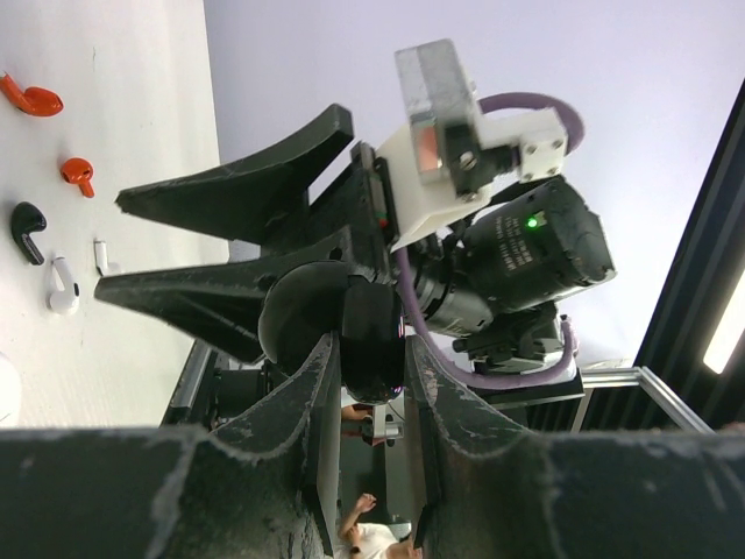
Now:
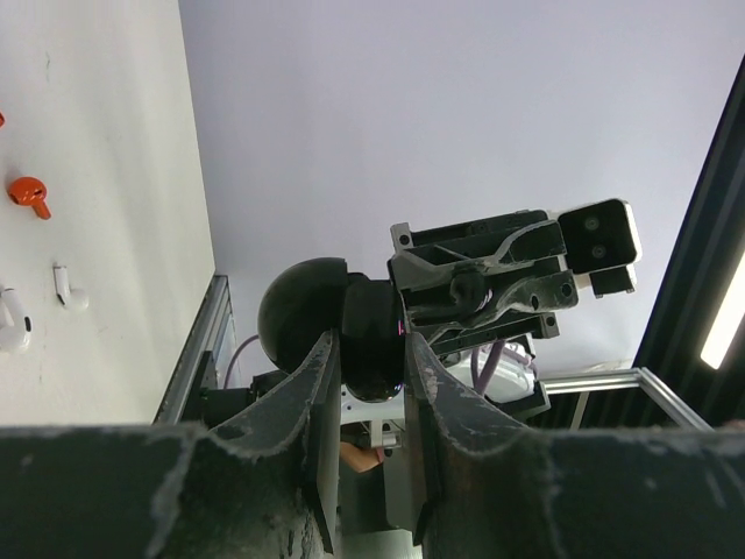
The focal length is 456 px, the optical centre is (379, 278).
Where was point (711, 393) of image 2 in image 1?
[713, 397]
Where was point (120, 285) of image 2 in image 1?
[148, 264]
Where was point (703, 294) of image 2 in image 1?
[708, 298]
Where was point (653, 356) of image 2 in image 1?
[656, 358]
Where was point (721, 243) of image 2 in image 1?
[727, 248]
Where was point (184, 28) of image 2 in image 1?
[207, 22]
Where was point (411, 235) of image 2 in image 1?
moved
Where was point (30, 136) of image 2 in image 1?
[79, 121]
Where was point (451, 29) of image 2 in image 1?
[465, 29]
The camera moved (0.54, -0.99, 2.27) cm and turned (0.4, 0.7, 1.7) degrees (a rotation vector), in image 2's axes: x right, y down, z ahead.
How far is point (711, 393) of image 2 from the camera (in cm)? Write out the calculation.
In image 1: (713, 397)
Lens distortion: small
Without the rotation = (713, 397) rotated by (-0.4, -0.7, -1.7) degrees = (708, 390)
Shift in x = 708 − 711 = -3 px, too small to triangulate
Depth by eye ≈ 214.7 cm
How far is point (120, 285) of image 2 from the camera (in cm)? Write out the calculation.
In image 1: (148, 264)
Lens distortion: small
Without the rotation = (148, 264) rotated by (-0.4, -0.7, -1.7) degrees = (141, 274)
Shift in x = 141 − 120 = 21 px
Pixels from centre = 141 − 379 = -238 px
Depth = (focal length × move right − pixels from centre × move ahead) / shift = (456 × 0.54 − (-238) × 2.27) / 21 = (246.24 − (-540.26)) / 21 = 786.5 / 21 = 37.5 cm
